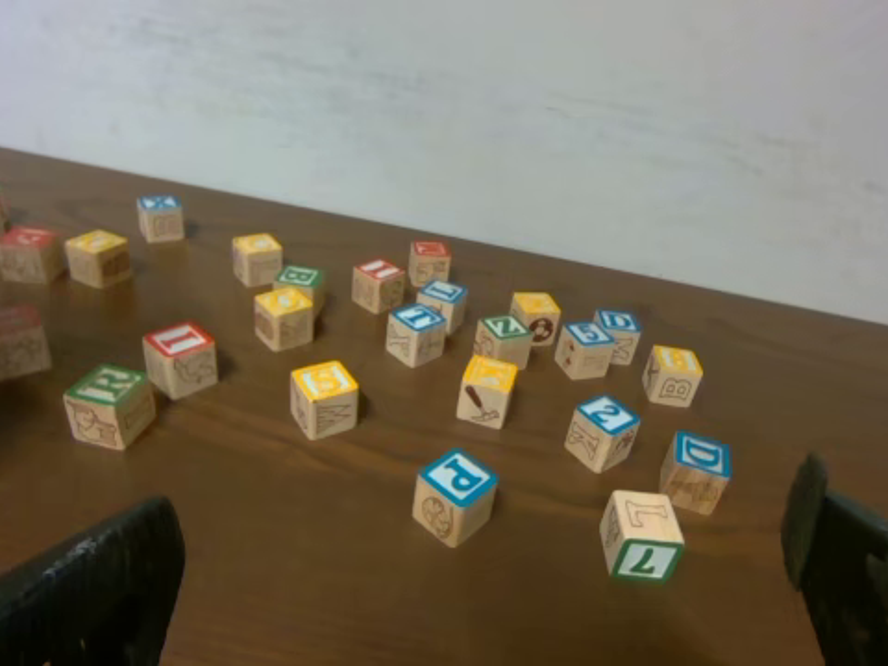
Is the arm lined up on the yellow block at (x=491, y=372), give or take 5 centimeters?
No
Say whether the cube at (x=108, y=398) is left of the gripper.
Yes
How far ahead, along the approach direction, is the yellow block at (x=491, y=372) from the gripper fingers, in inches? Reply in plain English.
The forward offset of the yellow block at (x=491, y=372) from the gripper's fingertips along the approach axis is 10.2 inches.
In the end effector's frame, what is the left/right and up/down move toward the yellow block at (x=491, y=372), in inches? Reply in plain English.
To line the gripper up with the yellow block at (x=491, y=372) in its own frame, it should move 0.2 inches to the right and 4.3 inches down.
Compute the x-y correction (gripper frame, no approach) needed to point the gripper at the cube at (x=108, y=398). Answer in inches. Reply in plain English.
The in-plane displacement from the gripper axis to the cube at (x=108, y=398) amounts to 7.5 inches to the left and 3.4 inches down.
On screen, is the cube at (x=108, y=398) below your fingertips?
No.
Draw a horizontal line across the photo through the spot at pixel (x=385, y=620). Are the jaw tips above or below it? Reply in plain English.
In the photo, the jaw tips are above the spot at pixel (x=385, y=620).
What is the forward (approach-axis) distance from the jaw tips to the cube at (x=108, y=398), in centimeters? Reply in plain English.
Only counting the approach direction, the cube at (x=108, y=398) is forward of the fingertip plane by 18.8 centimeters.
